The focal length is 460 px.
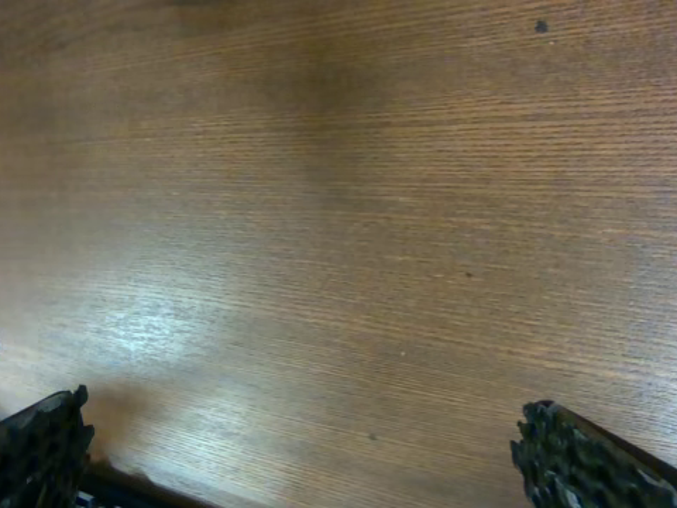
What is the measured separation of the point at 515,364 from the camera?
215 mm

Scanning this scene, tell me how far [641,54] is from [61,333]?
393 millimetres

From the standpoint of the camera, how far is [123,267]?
30.4 cm

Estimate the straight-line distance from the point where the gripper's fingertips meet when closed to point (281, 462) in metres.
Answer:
0.206

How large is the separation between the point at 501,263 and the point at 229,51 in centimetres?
18.0

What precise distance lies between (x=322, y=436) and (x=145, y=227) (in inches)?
6.73

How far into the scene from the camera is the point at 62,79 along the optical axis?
30.2cm

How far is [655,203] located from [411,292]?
0.344 ft

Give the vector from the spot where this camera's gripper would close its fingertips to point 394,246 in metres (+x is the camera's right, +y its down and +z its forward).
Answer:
(0.034, -0.038, 0.134)

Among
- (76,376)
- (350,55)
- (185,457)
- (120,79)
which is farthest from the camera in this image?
(76,376)

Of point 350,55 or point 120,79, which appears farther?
point 120,79

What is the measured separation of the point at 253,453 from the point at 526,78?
25.4 cm

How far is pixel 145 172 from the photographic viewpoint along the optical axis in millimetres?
284

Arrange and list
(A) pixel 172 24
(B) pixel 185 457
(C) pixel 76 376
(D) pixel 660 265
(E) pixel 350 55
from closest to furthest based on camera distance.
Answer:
(D) pixel 660 265, (E) pixel 350 55, (A) pixel 172 24, (B) pixel 185 457, (C) pixel 76 376

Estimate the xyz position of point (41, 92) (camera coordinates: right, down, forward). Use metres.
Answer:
(-0.214, -0.116, 0.312)

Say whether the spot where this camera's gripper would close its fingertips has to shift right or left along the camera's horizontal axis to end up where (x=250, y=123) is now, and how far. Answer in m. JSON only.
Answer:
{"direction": "left", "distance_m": 0.042}

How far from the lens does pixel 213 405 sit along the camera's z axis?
11.43 inches

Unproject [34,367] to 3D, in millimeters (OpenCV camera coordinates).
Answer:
(-254, 95, 363)

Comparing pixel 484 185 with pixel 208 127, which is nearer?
pixel 484 185

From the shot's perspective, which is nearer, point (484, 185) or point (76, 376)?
point (484, 185)

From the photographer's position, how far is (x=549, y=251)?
0.203 meters

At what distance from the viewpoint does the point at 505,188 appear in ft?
0.675

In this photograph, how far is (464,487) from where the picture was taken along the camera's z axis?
23.4 centimetres

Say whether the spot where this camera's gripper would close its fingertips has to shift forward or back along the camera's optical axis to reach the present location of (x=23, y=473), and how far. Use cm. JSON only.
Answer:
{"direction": "back", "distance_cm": 2.4}

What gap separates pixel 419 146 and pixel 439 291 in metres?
0.069

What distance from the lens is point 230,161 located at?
25.8 cm

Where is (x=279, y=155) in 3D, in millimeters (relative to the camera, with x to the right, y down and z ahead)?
(-32, -53, 246)
